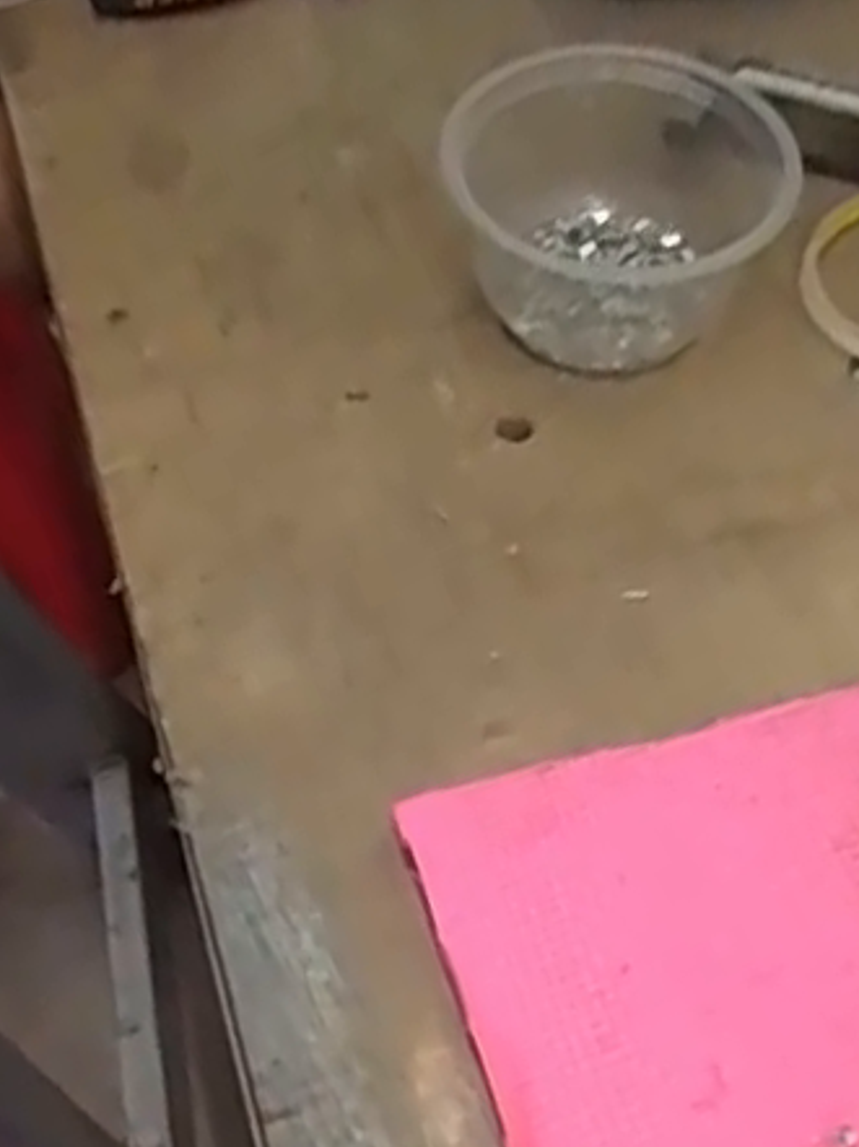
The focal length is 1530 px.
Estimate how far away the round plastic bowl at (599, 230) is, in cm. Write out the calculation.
Endpoints: (439, 178), (803, 178)
Physical size ≈ 12.5 cm
Size in pixels = 803 − 439 = 364 px
Depth = focal length × physical size ÷ size in pixels = 1530 × 12.5 ÷ 364 = 52.5 cm
